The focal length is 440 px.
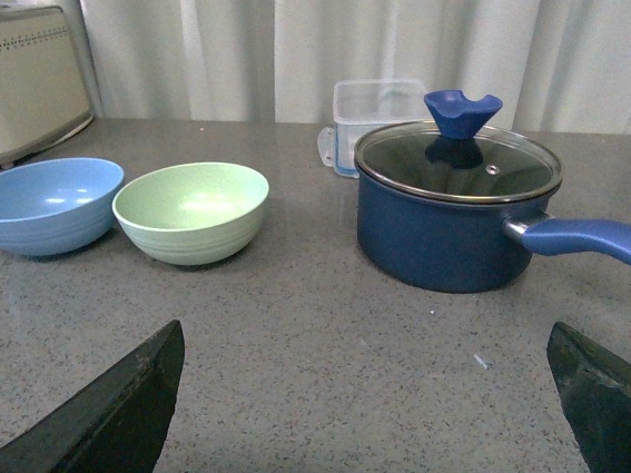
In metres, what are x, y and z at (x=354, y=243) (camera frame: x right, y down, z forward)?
(0.038, 0.006, 0.428)

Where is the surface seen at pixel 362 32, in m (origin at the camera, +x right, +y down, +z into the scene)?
(0.072, -0.314, 0.677)

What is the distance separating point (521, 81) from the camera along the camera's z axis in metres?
0.689

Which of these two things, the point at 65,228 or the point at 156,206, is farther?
the point at 156,206

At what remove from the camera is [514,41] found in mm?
646

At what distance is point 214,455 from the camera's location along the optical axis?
0.242m

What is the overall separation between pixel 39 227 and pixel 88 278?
0.057 m

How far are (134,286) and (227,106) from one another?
472 millimetres

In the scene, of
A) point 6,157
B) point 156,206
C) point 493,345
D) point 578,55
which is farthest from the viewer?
point 578,55

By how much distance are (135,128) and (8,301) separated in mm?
455

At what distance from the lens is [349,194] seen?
1.711ft

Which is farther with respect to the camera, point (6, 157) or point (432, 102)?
point (6, 157)

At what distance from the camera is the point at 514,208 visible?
12.31 inches

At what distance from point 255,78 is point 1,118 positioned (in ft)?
1.220

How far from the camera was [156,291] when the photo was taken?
36.6 cm

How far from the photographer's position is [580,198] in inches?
20.17

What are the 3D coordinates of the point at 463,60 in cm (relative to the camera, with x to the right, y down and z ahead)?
(23.4, -27.8, 69.2)

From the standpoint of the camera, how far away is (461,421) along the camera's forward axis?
25.9cm

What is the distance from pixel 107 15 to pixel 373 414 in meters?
0.716

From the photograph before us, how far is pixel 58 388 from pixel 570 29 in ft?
2.577

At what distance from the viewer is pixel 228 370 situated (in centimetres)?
29.4

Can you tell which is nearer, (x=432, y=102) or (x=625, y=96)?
(x=432, y=102)

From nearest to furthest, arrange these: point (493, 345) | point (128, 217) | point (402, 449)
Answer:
point (402, 449) < point (493, 345) < point (128, 217)
